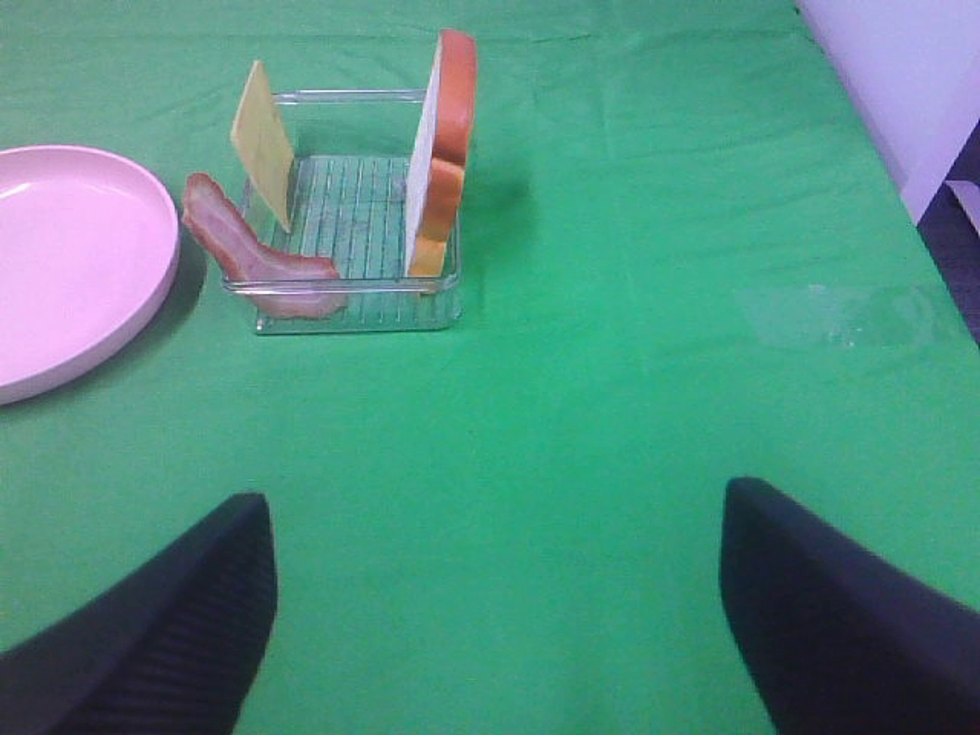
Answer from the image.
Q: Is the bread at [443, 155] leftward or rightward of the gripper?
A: Left
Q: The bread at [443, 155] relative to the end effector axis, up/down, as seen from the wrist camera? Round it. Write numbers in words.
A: Up two centimetres
